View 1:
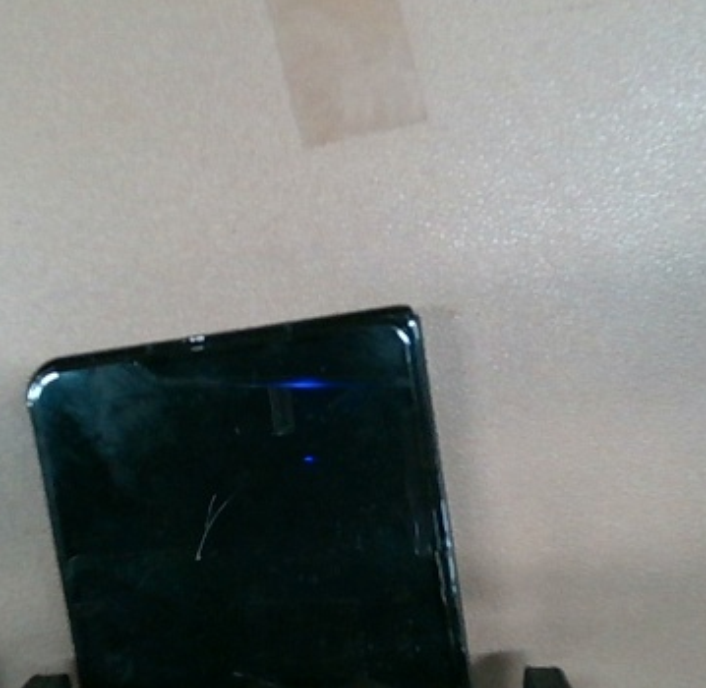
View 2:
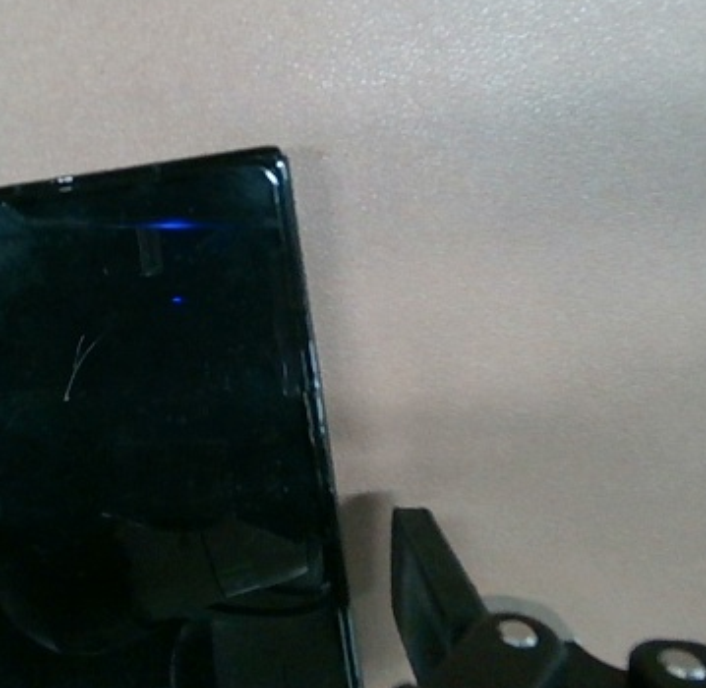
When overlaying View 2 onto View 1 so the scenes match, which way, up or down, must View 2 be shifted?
Down
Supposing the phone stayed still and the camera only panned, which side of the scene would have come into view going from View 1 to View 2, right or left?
Right
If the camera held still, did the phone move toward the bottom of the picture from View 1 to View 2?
No
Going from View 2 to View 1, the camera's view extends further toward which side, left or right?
Left
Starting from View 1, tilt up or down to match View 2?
Down
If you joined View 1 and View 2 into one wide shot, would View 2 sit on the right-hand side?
Yes
